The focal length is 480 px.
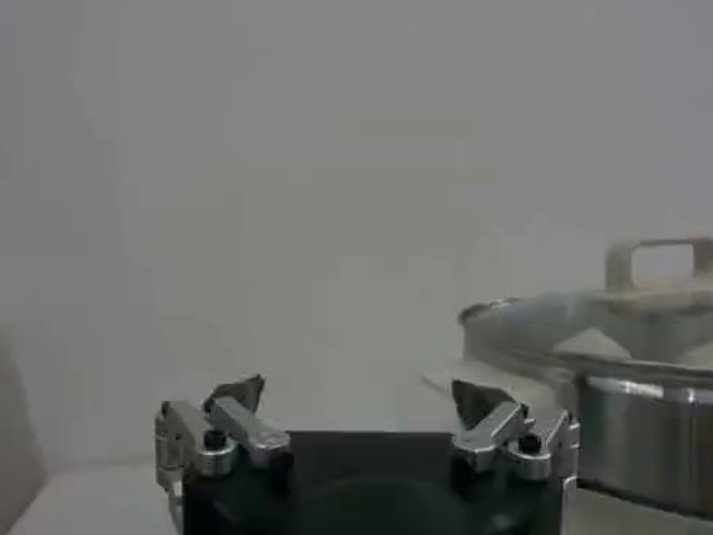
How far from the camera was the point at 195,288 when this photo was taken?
2.045 feet

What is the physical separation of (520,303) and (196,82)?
469 millimetres

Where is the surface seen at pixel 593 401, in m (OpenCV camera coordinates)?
(0.124, 0.070, 0.256)

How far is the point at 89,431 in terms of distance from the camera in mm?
614

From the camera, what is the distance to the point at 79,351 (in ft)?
1.980

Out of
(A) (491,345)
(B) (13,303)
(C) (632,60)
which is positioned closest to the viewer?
(A) (491,345)

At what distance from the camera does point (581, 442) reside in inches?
10.33

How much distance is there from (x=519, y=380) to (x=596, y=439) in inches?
1.98

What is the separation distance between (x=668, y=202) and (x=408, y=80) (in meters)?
0.450

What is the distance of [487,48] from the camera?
2.219ft

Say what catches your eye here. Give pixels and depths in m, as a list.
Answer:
- covered steamer [667,429]: 0.238 m

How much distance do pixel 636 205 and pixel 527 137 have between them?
0.684ft

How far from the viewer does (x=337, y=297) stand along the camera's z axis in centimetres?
66.1

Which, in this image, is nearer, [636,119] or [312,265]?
[312,265]

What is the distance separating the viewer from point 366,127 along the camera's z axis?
648mm

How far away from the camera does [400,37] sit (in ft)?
2.128

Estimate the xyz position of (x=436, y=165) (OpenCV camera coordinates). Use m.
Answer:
(0.110, -0.142, 0.673)
